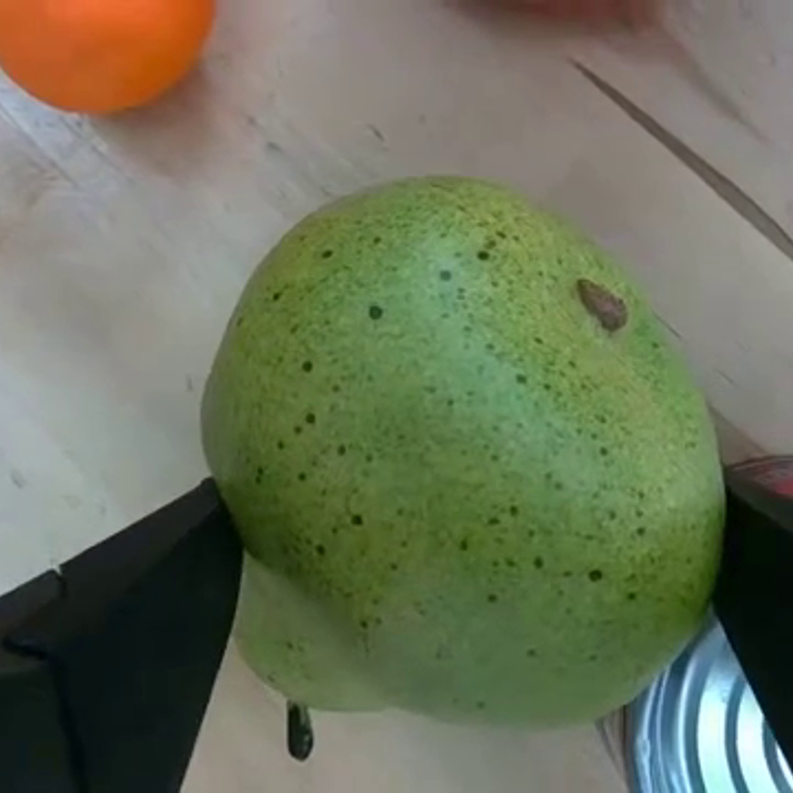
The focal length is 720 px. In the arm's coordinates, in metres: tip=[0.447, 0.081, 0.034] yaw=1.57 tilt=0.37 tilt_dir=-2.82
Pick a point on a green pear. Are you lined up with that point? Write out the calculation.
Green pear: at (468, 450)
Where the gripper would land: (488, 517)
Offset right in the picture ≈ -0.001 m
Offset up in the picture ≈ 0.013 m
Picture right, in the arm's axes = (cos(yaw), sin(yaw)) = (cos(1.57), sin(1.57)) = (0.001, 1.000)
Picture up, in the arm's axes = (-sin(yaw), cos(yaw)) = (-1.000, 0.001)
Move = offset right × picture right + offset up × picture up = -0.001 × (0.001, 1.000) + 0.013 × (-1.000, 0.001) = (-0.013, -0.001) m
Target = tip + move = (0.447, 0.081) + (-0.013, -0.001) = (0.434, 0.080) m
Length of the move = √((-0.013)² + (-0.001)²) = 0.013 m
Lined up (within 0.02 m)? 0.013 < 0.02, so yes
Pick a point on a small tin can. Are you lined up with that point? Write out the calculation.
Small tin can: at (721, 717)
Where the gripper would land: (488, 517)
Offset right in the picture ≈ 0.038 m
Offset up in the picture ≈ -0.033 m
Picture right, in the arm's axes = (cos(yaw), sin(yaw)) = (cos(1.57), sin(1.57)) = (0.001, 1.000)
Picture up, in the arm's axes = (-sin(yaw), cos(yaw)) = (-1.000, 0.001)
Move = offset right × picture right + offset up × picture up = 0.038 × (0.001, 1.000) + (-0.033) × (-1.000, 0.001) = (0.033, 0.038) m
Target = tip + move = (0.447, 0.081) + (0.033, 0.038) = (0.480, 0.119) m
Length of the move = √(0.033² + 0.038²) = 0.050 m
Lined up (within 0.02 m)? 0.050 ≥ 0.02, so no
